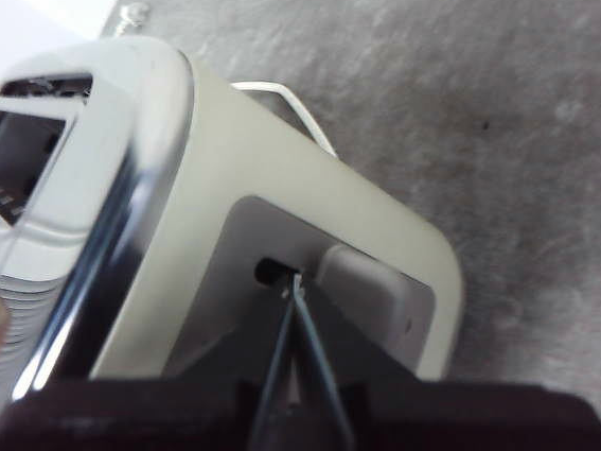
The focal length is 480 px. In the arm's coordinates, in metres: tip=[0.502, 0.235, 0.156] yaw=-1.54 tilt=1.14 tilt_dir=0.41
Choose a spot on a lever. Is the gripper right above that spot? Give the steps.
Lever: pixel (264, 272)
Spot straight below the gripper: (488, 408)
Error right in the image: about -0.008 m
Error up in the image: about 0.011 m
Image right, in the arm's axes = (cos(yaw), sin(yaw)) = (cos(-1.54), sin(-1.54)) = (0.031, -1.000)
Image up, in the arm's axes = (-sin(yaw), cos(yaw)) = (1.000, 0.031)
Move = error right * image right + error up * image up = -0.008 * (0.031, -1.000) + 0.011 * (1.000, 0.031) = (0.011, 0.008) m
Goal = tip + move = (0.502, 0.235) + (0.011, 0.008) = (0.513, 0.243) m
Length of the move = sqrt(0.011^2 + 0.008^2) = 0.014 m
Lined up (within 0.02 m)? 0.014 < 0.02, so yes
